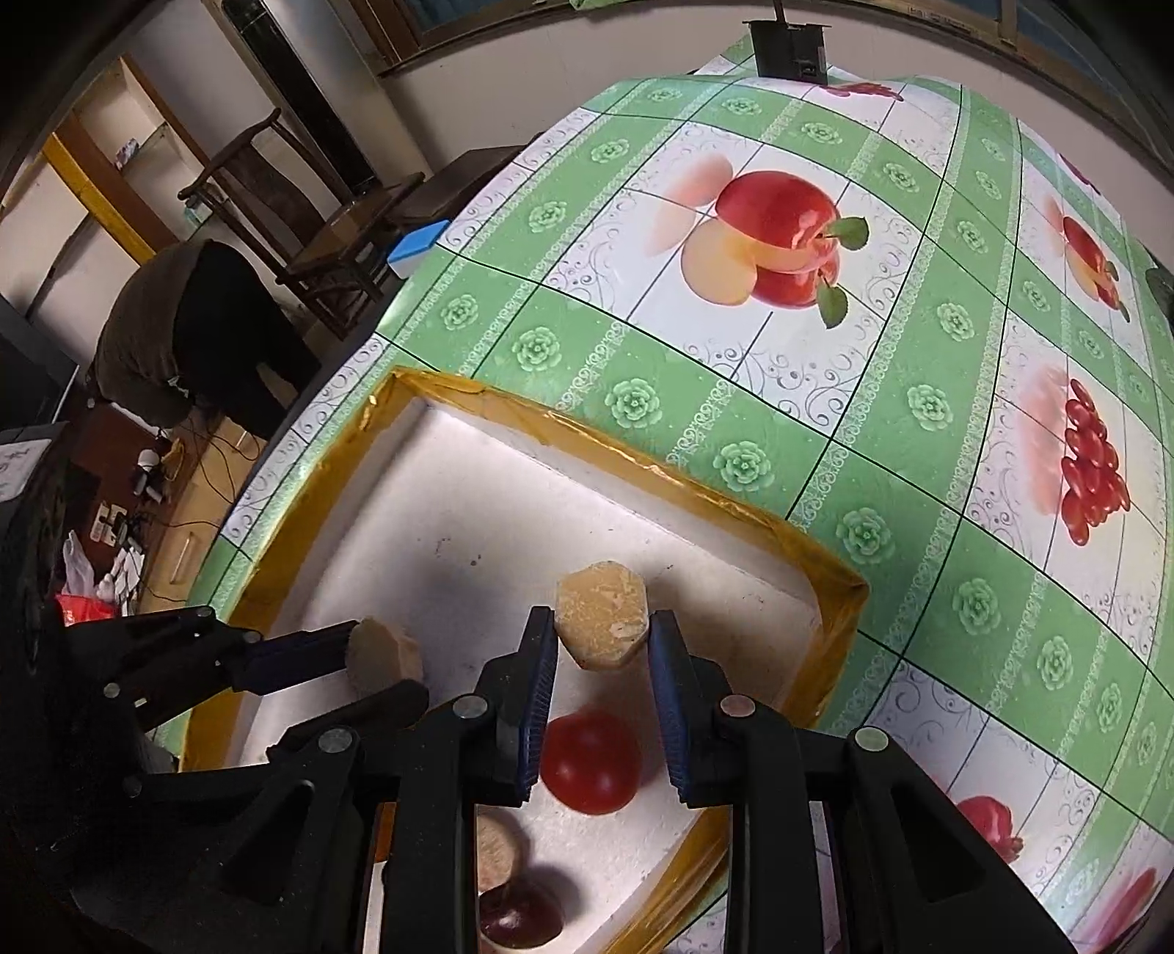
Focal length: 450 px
> What depth does the camera see the green checked tablecloth at pixel (x=916, y=410) at? Tell me briefly.
Around 145 mm.
> I need the width of the tan faceted fruit at pixel (x=602, y=613). Tell me briefly.
Probably around 24 mm.
> How far is the red tomato at pixel (x=591, y=759) from me, looking through this camera? Tell me briefly.
107 mm or so.
